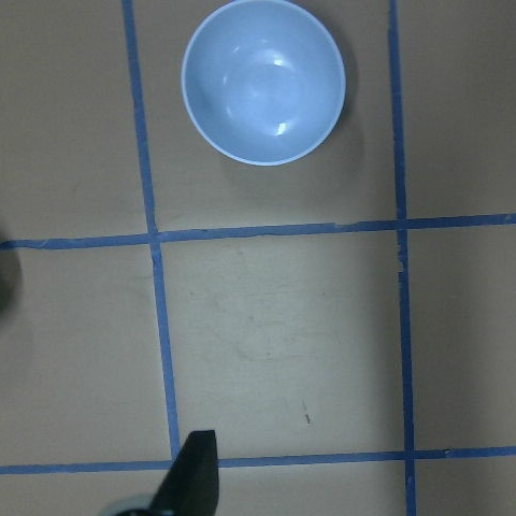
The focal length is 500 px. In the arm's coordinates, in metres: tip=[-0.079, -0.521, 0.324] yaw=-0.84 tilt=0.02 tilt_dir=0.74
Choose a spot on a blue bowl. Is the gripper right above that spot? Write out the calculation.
Blue bowl: at (263, 77)
Going straight down, the gripper lands at: (342, 285)
Gap right in the image ≈ -0.069 m
Gap up in the image ≈ 0.195 m
Image right, in the arm's axes = (cos(yaw), sin(yaw)) = (cos(-0.84), sin(-0.84)) = (0.667, -0.745)
Image up, in the arm's axes = (-sin(yaw), cos(yaw)) = (0.745, 0.667)
Move = gap right * image right + gap up * image up = -0.069 * (0.667, -0.745) + 0.195 * (0.745, 0.667) = (0.099, 0.181) m
Goal = tip + move = (-0.079, -0.521) + (0.099, 0.181) = (0.020, -0.340) m
Length of the move = sqrt(0.099^2 + 0.181^2) = 0.206 m
Lined up (within 0.02 m)? 0.206 >= 0.02, so no
